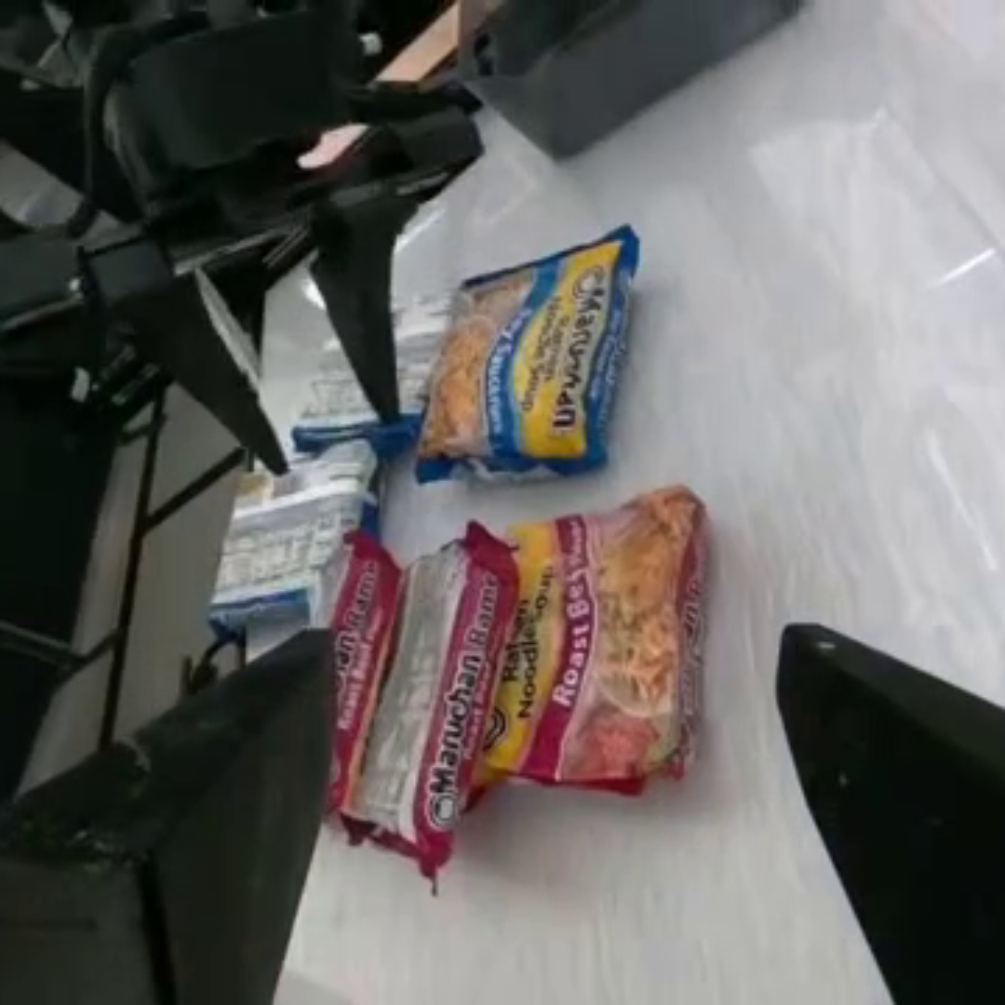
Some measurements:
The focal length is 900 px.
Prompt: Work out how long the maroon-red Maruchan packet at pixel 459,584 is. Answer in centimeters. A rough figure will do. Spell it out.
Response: Thirteen centimetres.

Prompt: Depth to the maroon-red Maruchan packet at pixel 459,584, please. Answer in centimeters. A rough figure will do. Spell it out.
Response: Thirty-seven centimetres.

